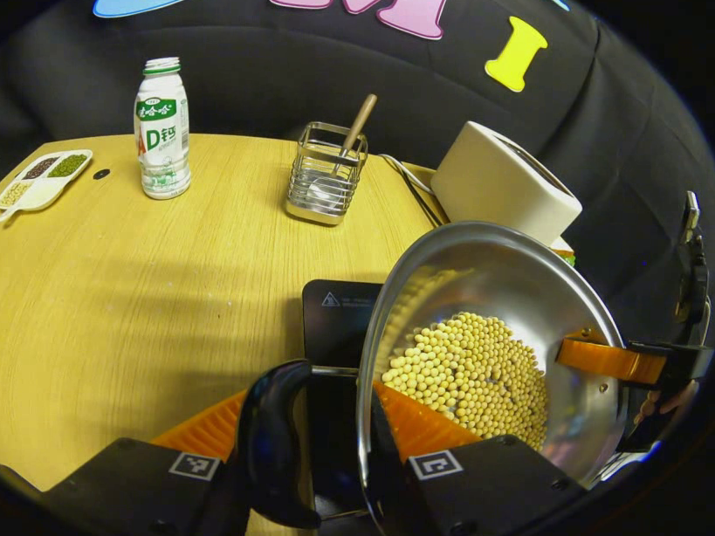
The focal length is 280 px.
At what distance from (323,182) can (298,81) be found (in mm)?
370

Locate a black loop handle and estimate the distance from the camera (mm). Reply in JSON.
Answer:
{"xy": [271, 435], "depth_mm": 81}

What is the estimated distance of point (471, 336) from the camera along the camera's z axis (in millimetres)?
204

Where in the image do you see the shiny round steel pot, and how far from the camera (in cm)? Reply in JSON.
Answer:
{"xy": [498, 295], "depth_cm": 22.2}

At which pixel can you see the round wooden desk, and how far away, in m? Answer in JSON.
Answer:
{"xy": [106, 295], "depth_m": 0.176}

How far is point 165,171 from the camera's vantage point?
0.250 m

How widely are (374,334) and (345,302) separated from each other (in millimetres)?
88

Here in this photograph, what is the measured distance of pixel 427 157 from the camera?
0.694 metres

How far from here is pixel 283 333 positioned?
21.9 centimetres

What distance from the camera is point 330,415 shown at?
0.136 meters

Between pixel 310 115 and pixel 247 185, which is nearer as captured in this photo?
pixel 247 185

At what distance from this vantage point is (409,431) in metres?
0.085

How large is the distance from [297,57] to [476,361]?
0.632 metres

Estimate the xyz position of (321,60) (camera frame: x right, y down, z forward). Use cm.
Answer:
(-5.0, -48.2, 42.3)

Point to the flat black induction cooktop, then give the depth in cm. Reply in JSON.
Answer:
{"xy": [337, 316], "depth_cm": 18.9}

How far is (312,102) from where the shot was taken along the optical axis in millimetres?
504

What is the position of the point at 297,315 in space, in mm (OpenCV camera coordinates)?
(-52, 47, 236)

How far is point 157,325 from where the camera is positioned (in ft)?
0.596

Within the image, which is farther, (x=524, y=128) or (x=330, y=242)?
(x=524, y=128)

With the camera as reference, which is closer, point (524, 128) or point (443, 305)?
point (443, 305)

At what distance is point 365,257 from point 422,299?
0.449 feet
